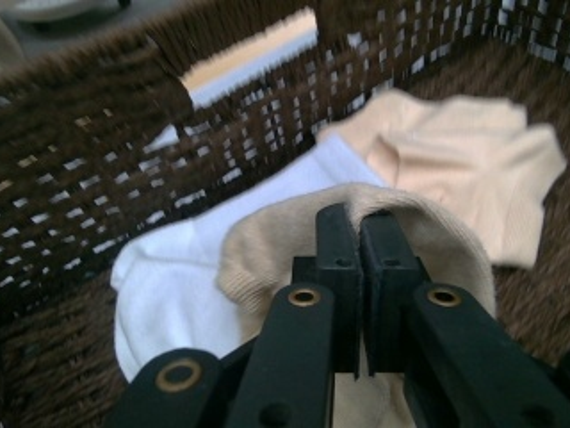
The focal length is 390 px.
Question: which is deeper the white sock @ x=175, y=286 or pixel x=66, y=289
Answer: Farther: pixel x=66, y=289

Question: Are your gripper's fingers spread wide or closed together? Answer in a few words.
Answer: Closed together

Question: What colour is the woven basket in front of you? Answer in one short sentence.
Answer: The woven basket is dark brown.

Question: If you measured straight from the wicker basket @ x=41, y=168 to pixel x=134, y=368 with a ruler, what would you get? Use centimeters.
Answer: Approximately 9.6 centimeters.

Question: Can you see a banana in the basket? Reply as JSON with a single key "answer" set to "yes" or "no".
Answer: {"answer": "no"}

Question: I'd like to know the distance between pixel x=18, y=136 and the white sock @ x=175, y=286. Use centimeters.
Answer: approx 8.8 centimeters

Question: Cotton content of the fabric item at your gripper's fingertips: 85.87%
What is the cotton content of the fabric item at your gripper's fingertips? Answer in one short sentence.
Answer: Its cotton content is 85.87%.

